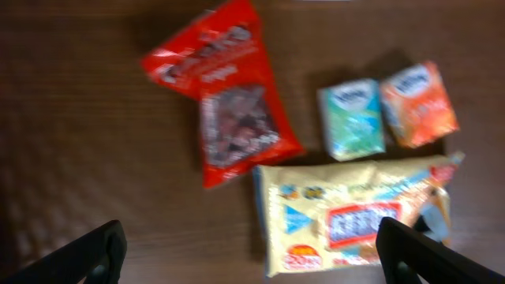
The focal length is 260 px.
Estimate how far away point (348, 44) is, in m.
0.270
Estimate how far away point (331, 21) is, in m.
0.266
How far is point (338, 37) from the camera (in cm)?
26.9
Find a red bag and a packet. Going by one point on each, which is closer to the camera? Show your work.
Red bag: pixel (209, 63), depth ≈ 21.9 cm
Packet: pixel (325, 203), depth ≈ 26.3 cm
Comparison: 21.9 < 26.3
Answer: red bag
